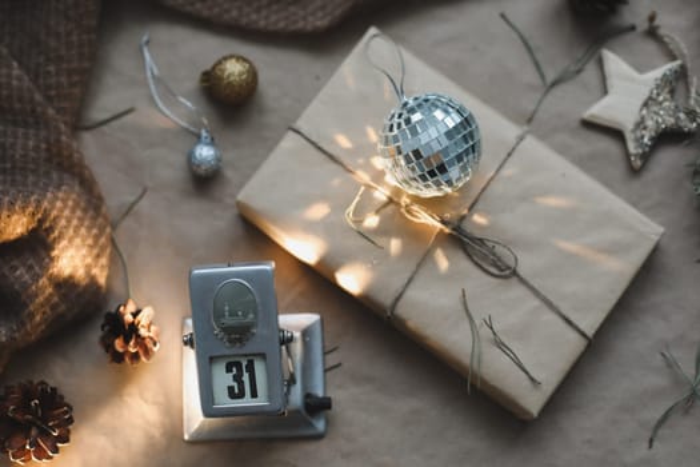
Question: Does a 0.3 metres opening suffice to grasp the kraft paper gift wrap at (x=430, y=260) across its width?
(A) No (B) Yes
Answer: B

Question: What's the overall length of the kraft paper gift wrap at (x=430, y=260)?
(A) 0.20 metres (B) 0.10 metres
Answer: A

Question: I need the width of the silver glitter ball at (x=430, y=144).
(A) 0.05 metres (B) 0.03 metres
Answer: A

Question: Would the glittered star make it through a 0.03 metres-wide passage?
(A) No (B) Yes
Answer: A

